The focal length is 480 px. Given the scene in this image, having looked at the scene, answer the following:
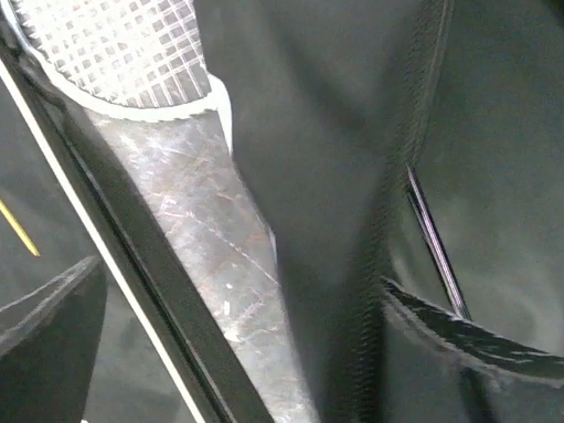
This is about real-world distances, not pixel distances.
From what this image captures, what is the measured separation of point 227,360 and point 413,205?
141 mm

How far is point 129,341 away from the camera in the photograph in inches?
10.53

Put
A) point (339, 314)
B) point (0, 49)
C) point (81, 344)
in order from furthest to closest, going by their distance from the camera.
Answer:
point (0, 49), point (339, 314), point (81, 344)

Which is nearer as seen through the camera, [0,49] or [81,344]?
[81,344]

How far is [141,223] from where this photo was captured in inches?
10.90

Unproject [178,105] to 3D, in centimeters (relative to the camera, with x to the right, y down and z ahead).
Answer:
(-6.3, -6.4, 28.1)

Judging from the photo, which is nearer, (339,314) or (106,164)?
(339,314)

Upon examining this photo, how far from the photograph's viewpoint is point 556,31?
0.961 ft

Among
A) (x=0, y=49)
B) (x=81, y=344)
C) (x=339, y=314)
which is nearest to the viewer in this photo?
(x=81, y=344)

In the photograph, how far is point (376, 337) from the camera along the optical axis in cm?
10.0

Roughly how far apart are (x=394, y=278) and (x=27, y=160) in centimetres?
22.7

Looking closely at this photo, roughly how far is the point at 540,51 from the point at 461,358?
0.898 ft

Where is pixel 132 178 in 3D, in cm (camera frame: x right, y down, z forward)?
(-9.1, -2.0, 28.1)

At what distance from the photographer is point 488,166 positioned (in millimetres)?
291

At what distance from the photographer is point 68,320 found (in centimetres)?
9.8

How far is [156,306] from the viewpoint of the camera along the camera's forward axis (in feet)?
0.881

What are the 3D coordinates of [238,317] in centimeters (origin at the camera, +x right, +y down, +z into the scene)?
(-2.6, 6.3, 28.3)

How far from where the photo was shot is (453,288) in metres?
0.288

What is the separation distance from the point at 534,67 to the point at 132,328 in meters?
0.278

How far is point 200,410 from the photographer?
267 millimetres

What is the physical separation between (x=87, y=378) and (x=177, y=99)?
203mm

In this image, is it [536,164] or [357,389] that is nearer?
[357,389]

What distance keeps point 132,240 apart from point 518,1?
0.866 feet
